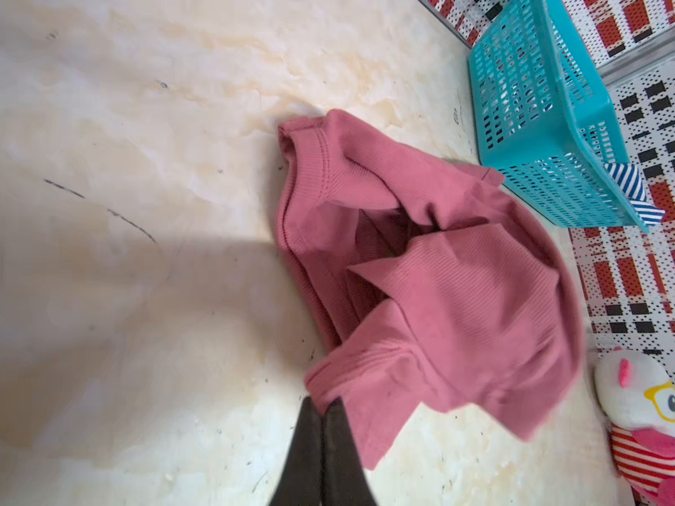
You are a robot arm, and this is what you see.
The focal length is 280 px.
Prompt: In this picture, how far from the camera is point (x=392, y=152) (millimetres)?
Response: 187 mm from the camera.

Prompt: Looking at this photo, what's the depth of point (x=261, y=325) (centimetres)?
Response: Close to 15.7 cm.

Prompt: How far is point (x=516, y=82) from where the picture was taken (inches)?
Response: About 14.0 in from the camera.

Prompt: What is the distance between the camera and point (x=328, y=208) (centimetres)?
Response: It's about 19.1 cm away.

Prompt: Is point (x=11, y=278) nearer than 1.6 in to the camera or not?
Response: nope

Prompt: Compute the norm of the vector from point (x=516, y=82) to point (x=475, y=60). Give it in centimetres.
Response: 10.0 cm or so.

